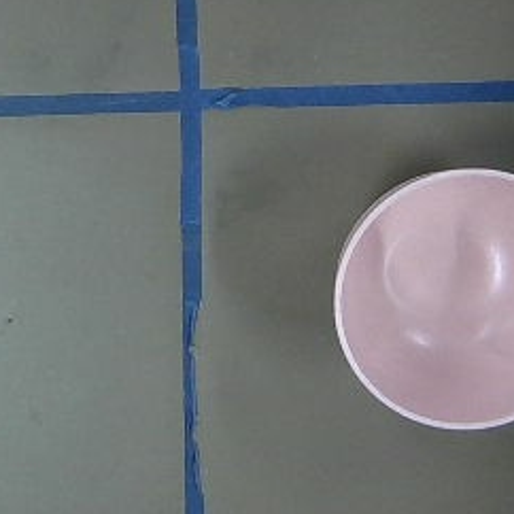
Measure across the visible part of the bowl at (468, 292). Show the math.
Physical span: about 11.8 cm
Edge pixels: (469, 170), (469, 427)
Span in the image = 427 - 170 = 257 px
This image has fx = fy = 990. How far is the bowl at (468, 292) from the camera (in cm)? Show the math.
Depth = focal length * physical span / span in the image = 990 * 11.8 / 257 = 45.5 cm
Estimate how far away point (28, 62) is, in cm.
47.6
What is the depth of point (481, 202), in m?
0.474
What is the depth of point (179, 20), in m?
0.473
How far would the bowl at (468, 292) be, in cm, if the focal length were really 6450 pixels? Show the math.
Depth = focal length * physical span / span in the image = 6450 * 11.8 / 257 = 296.1 cm
